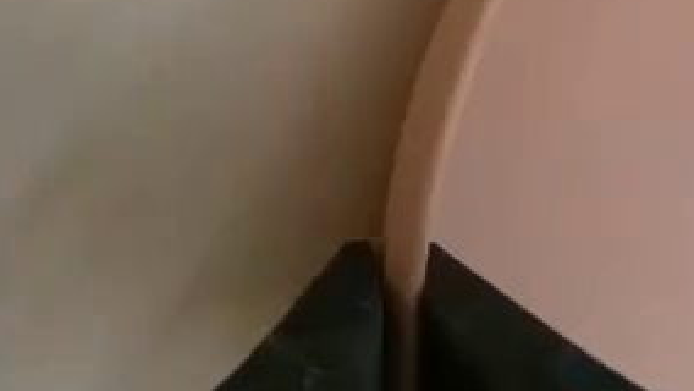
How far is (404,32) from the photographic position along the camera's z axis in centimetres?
11.2

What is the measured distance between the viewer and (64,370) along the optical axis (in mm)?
100

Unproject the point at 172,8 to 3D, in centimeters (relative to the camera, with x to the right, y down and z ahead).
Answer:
(-2.1, -2.2, 9.3)

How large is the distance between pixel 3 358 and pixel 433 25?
7.2 centimetres

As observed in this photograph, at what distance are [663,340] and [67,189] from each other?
11.0cm

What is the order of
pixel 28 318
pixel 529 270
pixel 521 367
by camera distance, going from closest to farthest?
pixel 521 367 → pixel 28 318 → pixel 529 270

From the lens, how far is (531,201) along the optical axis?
0.124 m

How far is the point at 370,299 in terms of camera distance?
87mm

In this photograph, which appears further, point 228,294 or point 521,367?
point 228,294

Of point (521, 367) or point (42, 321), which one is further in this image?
point (42, 321)

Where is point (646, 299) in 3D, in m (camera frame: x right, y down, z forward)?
(0.053, 0.018, 0.144)

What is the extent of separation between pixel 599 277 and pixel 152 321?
0.246 ft

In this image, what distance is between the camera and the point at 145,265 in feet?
0.333

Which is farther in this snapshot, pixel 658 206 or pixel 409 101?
pixel 658 206

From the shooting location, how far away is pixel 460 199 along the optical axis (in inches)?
4.61

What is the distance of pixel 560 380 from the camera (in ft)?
0.231

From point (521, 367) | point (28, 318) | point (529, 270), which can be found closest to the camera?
point (521, 367)

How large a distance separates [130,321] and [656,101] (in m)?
0.090

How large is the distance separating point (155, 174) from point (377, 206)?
1.37 inches

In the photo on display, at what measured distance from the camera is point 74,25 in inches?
3.46

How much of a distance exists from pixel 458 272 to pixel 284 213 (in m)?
0.027

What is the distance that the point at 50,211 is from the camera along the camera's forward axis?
0.093 metres

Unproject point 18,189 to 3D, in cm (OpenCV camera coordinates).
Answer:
(-3.8, -0.1, 9.0)
